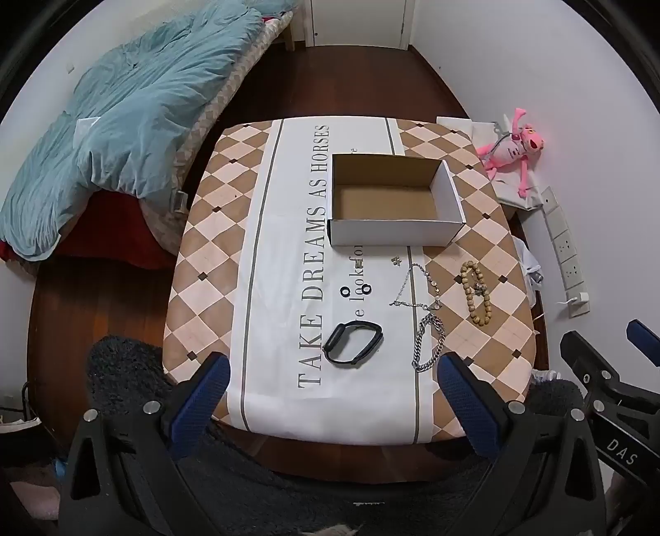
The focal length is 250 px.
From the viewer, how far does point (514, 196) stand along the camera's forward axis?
2.267ft

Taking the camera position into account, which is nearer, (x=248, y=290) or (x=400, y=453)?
(x=248, y=290)

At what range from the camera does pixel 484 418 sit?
0.065 meters

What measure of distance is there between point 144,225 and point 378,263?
0.524m

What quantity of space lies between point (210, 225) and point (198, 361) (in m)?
0.216

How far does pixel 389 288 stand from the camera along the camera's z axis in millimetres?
337

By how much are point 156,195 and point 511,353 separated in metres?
0.674

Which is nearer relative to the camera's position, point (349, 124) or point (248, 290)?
point (248, 290)

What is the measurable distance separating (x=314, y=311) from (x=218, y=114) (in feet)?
2.145

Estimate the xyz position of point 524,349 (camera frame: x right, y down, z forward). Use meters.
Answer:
(0.284, 0.103, 0.285)

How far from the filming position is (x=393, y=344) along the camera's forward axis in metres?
0.311

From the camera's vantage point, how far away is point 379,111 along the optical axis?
1130 mm

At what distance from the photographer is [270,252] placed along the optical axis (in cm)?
35.8

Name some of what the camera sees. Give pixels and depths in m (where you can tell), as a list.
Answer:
- thick silver chain bracelet (429, 349)
- dark fluffy rug (123, 371): 0.219 m
- table (206, 264): 0.353 m
- black watch band (353, 343)
- thin silver necklace (416, 287)
- empty white cardboard box (396, 239): 0.338 m

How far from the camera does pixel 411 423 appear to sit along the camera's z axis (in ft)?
0.899

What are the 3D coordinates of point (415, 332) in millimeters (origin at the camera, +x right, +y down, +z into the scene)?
(110, 69, 316)

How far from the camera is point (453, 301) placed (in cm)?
32.8

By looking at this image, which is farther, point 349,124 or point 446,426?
point 349,124
